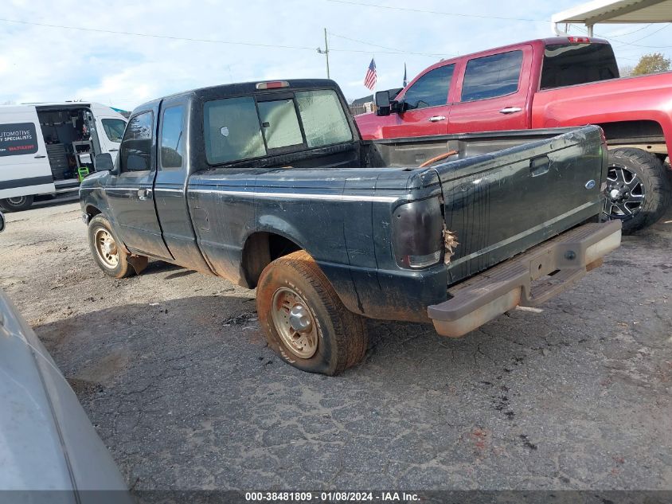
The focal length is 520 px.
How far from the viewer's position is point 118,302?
5213 millimetres

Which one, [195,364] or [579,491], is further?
[195,364]

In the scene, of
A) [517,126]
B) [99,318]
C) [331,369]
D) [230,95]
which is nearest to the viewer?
[331,369]

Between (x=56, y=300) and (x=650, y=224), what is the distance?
6.31 m

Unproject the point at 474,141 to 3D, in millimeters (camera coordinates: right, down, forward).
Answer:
(1113, -886, 4128)

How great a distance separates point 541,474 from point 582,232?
172 cm

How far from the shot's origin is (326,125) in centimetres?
469

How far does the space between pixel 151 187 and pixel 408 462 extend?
3.06 meters

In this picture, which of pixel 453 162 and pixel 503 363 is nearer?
pixel 453 162

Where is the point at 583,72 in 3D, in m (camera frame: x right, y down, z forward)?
(3.03, -2.21, 6.32)

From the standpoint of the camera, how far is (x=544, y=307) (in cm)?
404

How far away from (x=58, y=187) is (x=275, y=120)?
481 inches

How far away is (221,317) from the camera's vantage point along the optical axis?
4.50 m

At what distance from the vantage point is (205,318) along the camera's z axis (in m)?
4.51

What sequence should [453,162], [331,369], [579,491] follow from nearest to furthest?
[579,491], [453,162], [331,369]

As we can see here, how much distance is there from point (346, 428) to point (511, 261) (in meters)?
1.32

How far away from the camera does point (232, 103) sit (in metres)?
4.02

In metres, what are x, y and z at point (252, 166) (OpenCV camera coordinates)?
(-0.66, -0.67, 4.07)

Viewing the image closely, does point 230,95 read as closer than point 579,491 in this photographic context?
No

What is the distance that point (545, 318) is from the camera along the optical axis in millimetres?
3848

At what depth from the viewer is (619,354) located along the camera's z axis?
3227 mm

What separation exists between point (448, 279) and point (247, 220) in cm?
143

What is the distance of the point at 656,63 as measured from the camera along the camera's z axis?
27.8m
